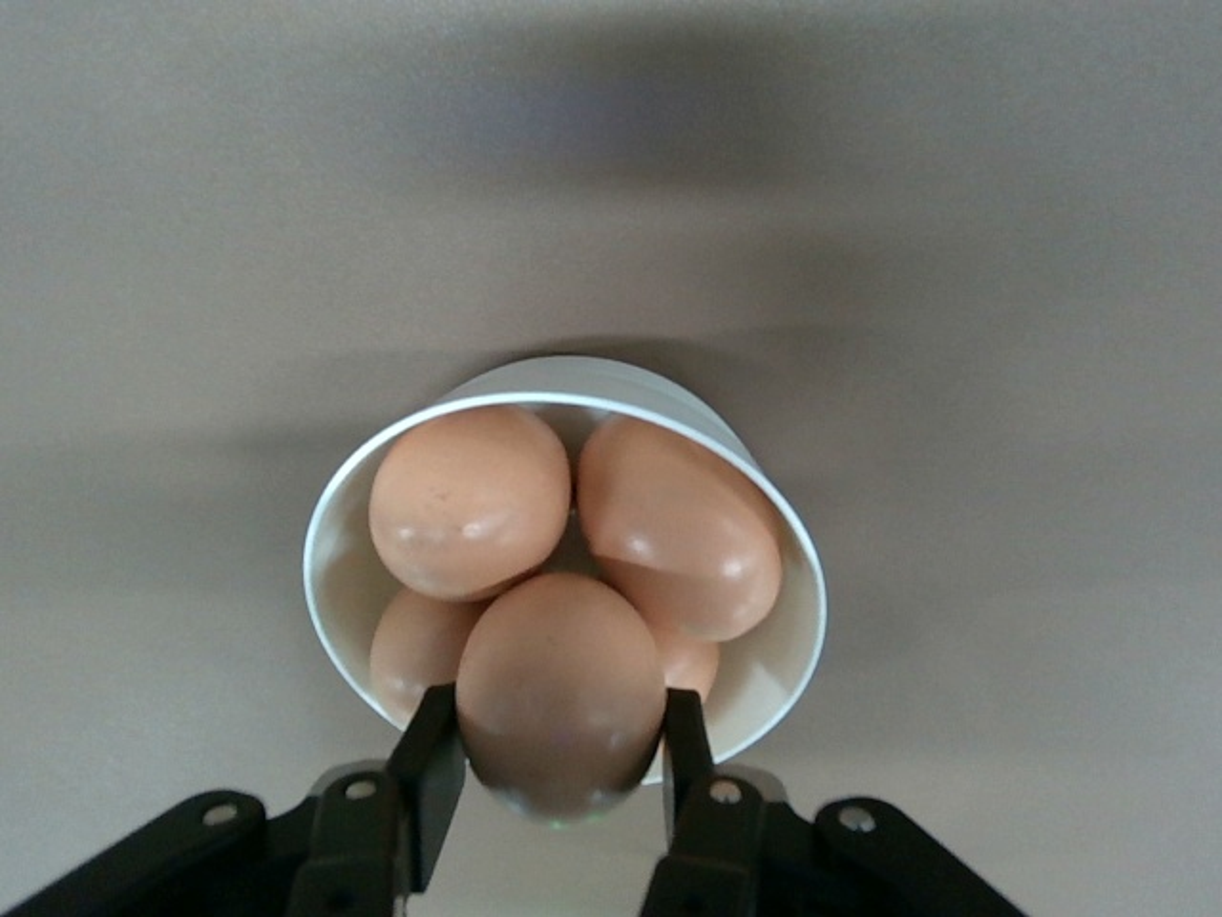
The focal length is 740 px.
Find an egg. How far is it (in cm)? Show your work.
Position in the image: (472, 488)
Edges: (369, 502), (569, 502)
Apparent size = 569 - 369 = 200 px
Real size: about 4.2 cm
Distance from the camera = focal length * real size / apparent size = 740 * 4.2 / 200 = 15.5 cm
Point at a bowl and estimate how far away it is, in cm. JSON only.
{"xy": [575, 392], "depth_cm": 13.8}
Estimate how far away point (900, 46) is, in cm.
14.5
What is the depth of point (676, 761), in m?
0.128
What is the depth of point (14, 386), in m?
0.199
